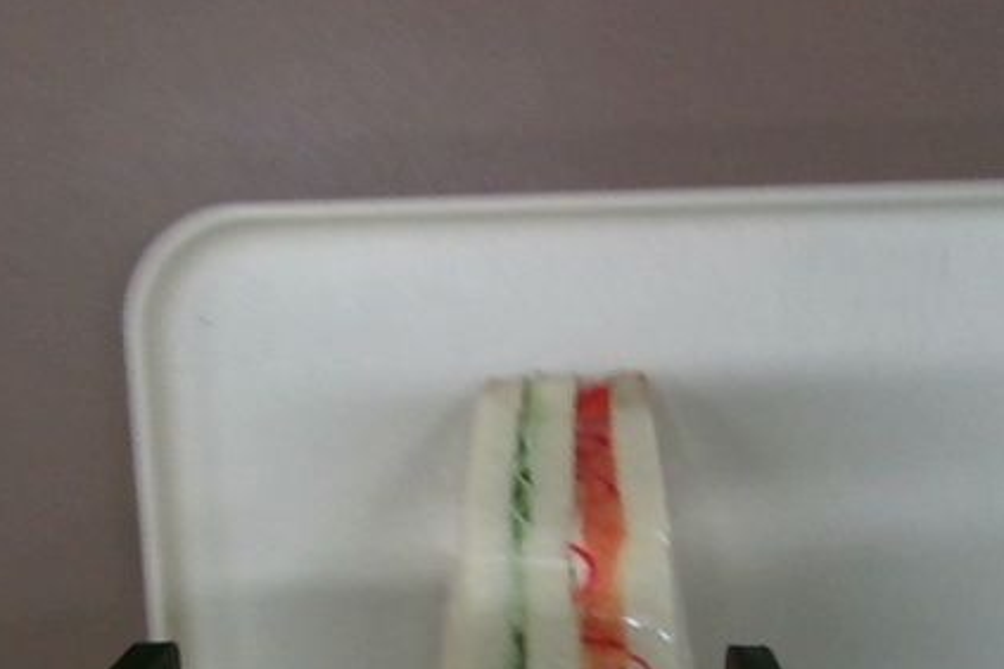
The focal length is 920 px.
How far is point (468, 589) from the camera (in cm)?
18.5
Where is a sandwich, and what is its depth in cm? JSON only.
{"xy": [556, 636], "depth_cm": 17.7}
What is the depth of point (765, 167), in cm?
26.2
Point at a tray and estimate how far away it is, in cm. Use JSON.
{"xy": [948, 399], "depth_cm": 26.8}
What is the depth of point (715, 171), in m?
0.262
